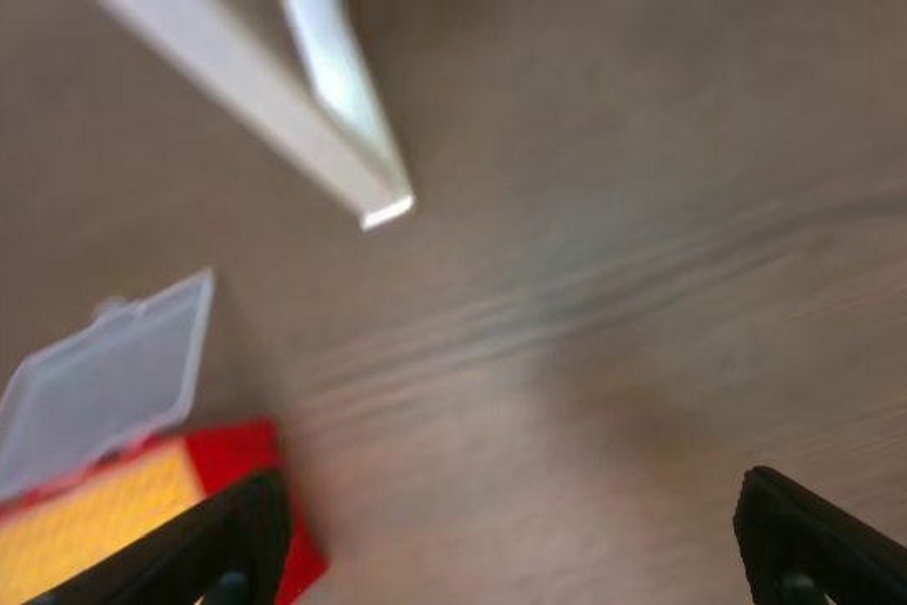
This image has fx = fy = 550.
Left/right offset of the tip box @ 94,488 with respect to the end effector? The lateral offset of the tip box @ 94,488 from the gripper fingertips is 17.6 cm left.
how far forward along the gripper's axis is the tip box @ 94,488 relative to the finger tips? Ignoring sideways offset, the tip box @ 94,488 is ahead of the fingertips along the tool axis by 8.8 cm.
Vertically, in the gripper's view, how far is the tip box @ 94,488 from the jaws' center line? Measured in the wrist cam image, the tip box @ 94,488's vertical distance from the end effector's aim line is 10.1 cm down.
